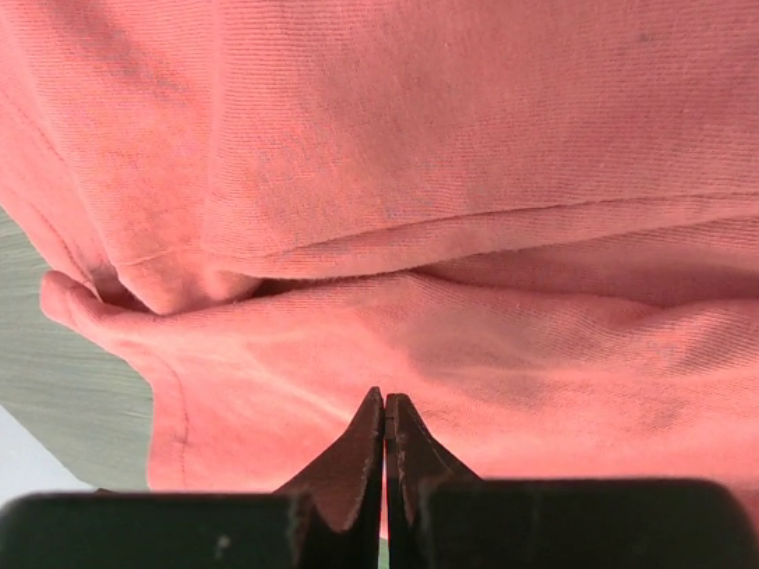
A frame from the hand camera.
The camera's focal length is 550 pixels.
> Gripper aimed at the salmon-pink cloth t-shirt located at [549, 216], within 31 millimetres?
No.
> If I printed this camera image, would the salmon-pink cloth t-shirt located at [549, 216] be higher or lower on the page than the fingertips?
Higher.
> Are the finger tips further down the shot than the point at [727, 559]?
No.
